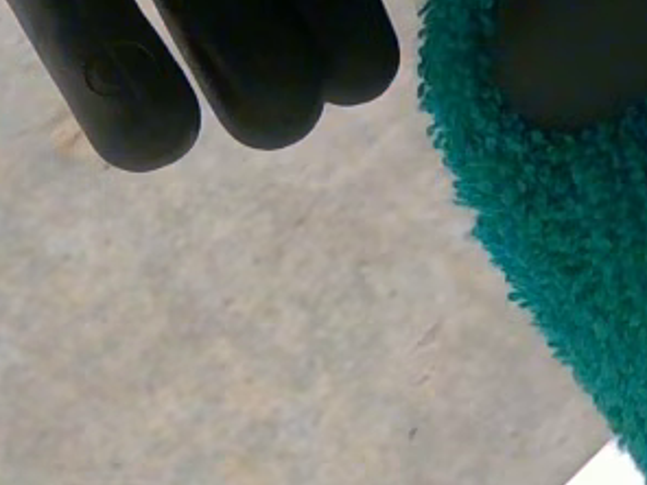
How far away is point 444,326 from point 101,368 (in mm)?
232

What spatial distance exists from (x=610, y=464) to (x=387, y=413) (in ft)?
0.507

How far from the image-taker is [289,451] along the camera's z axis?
23.51 inches

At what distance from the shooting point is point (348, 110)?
591 mm

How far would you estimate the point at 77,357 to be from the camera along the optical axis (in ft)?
1.915

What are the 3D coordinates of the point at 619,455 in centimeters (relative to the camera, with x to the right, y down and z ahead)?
(20.1, 14.4, 58.7)

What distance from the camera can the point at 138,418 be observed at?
1.930 feet

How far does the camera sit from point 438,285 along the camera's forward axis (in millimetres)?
601

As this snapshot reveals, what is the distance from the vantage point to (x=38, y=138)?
57.6cm

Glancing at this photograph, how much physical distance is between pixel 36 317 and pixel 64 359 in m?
0.033

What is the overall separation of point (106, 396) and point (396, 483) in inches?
8.05

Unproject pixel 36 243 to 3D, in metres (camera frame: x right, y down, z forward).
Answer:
(-0.189, 0.000, 0.578)

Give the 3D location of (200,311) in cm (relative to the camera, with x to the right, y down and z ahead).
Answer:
(-8.2, 4.5, 58.9)

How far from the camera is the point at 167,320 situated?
58.7cm

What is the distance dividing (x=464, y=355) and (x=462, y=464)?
0.075 m

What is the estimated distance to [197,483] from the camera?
59.3 centimetres

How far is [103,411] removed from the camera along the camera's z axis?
586 mm
